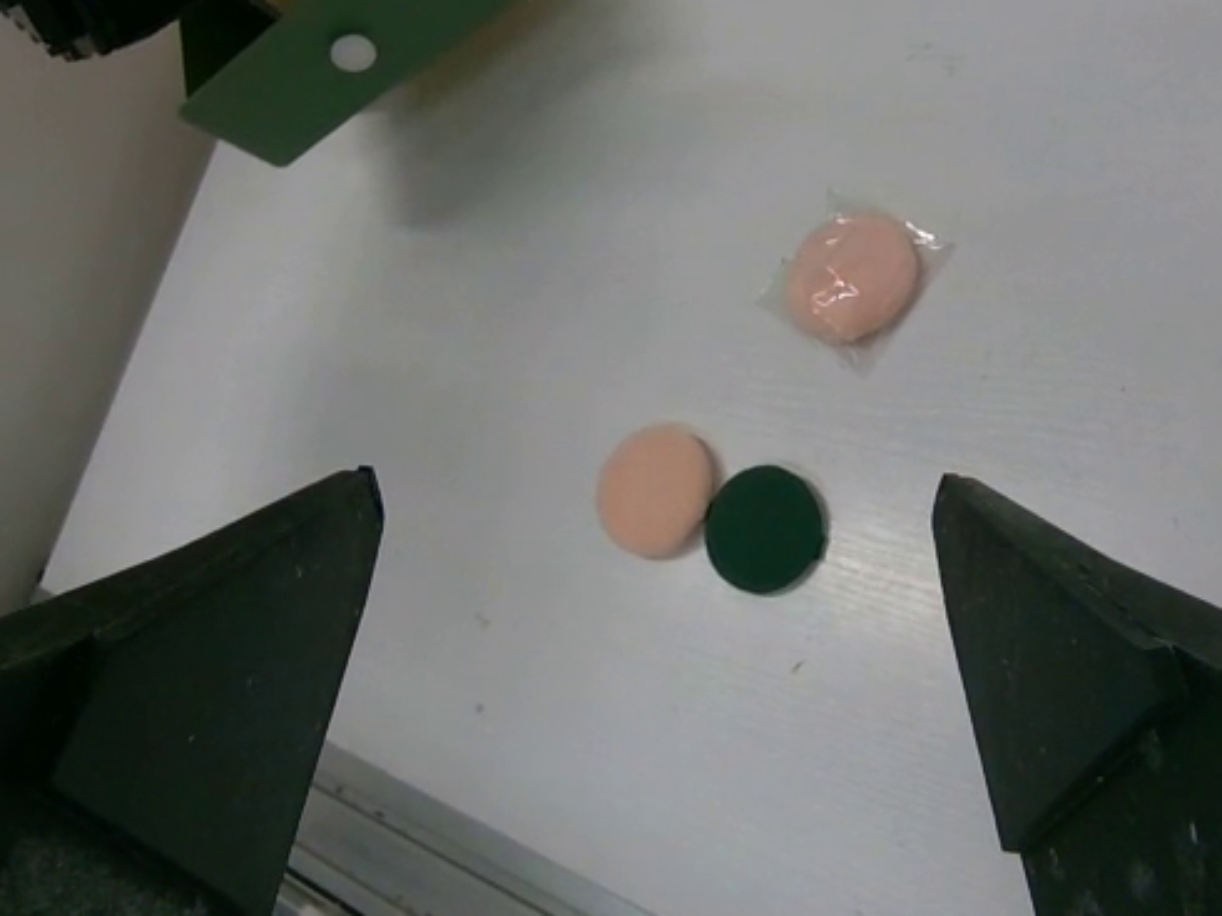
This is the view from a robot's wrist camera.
<question>Width of the dark-green disc seen at x=762, y=518 please. Reply in plain English.</question>
<answer>Width-wise, the dark-green disc seen at x=762, y=518 comes in at 5.2cm.</answer>
<question>How far back from the lens is the dark-green disc seen at x=762, y=518? Reply in plain English.</question>
<answer>The range from the camera to the dark-green disc seen at x=762, y=518 is 40.3cm.</answer>
<question>Any idea how wide the pink disc seen at x=857, y=270 is? Reply in plain English.</question>
<answer>The width across the pink disc seen at x=857, y=270 works out to 6.1cm.</answer>
<question>Estimate, in the real 3D scene, the distance from the pink disc seen at x=857, y=270 to the small round white knob seen at x=354, y=51. Reply in plain English.</question>
<answer>Straight-line distance, the pink disc seen at x=857, y=270 to the small round white knob seen at x=354, y=51: 27.3cm.</answer>
